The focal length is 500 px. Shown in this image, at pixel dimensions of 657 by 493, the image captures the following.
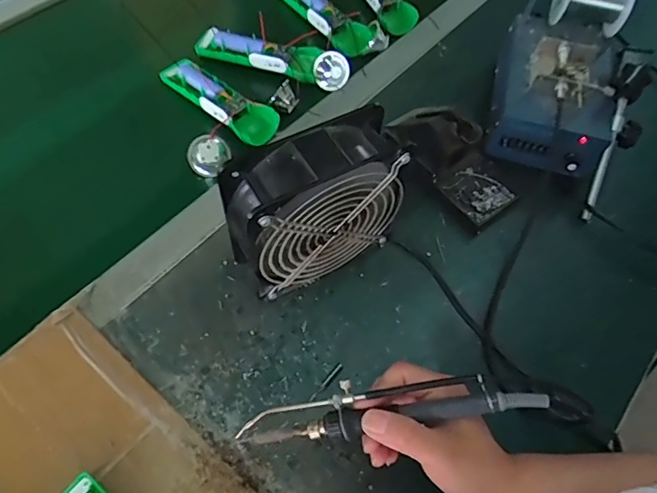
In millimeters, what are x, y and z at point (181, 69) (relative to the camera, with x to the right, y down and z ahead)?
(-165, -199, 564)

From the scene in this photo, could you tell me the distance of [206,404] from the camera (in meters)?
0.412

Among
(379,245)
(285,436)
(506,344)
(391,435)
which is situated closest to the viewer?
(391,435)

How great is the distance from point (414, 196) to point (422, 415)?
234 millimetres

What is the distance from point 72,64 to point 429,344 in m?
0.600

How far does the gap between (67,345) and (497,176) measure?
433 mm

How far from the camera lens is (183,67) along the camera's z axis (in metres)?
0.563

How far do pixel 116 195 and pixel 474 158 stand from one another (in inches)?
20.76

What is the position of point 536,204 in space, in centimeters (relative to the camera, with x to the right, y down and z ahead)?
(21.3, -4.3, 51.2)

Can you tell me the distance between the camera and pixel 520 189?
20.23 inches

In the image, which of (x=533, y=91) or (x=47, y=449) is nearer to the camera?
(x=47, y=449)

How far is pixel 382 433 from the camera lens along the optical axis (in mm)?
318

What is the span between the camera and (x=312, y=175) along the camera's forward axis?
1.175ft

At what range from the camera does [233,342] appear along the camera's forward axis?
1.447 ft

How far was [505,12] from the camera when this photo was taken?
1.648ft

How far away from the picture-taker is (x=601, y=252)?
47.3 centimetres

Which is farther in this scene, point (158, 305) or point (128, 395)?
point (158, 305)

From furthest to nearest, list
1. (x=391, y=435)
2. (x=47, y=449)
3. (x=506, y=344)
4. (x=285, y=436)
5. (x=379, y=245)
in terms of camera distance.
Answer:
(x=379, y=245) > (x=506, y=344) > (x=47, y=449) > (x=285, y=436) > (x=391, y=435)

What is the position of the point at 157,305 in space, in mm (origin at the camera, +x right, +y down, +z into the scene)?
(-155, 53, 455)

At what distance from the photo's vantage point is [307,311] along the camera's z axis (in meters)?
0.458

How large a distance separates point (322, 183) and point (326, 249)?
0.086 meters

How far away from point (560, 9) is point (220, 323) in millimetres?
402

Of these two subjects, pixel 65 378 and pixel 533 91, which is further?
pixel 533 91
